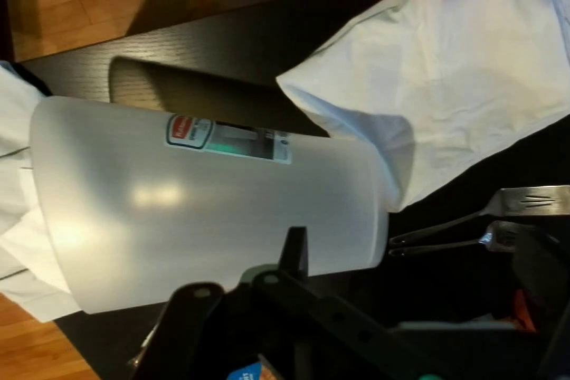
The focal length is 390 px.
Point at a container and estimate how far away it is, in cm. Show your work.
Pixel: (211, 211)
Edges: (36, 199), (385, 250)
Span in pixels = sqrt((385 - 36)**2 + (250 - 199)**2) = 353 px
Actual span ~ 33.2 cm
Depth = focal length * actual span / span in pixels = 390 * 33.2 / 353 = 36.7 cm
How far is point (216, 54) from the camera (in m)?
0.461
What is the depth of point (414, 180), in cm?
54.7
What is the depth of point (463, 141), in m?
0.534
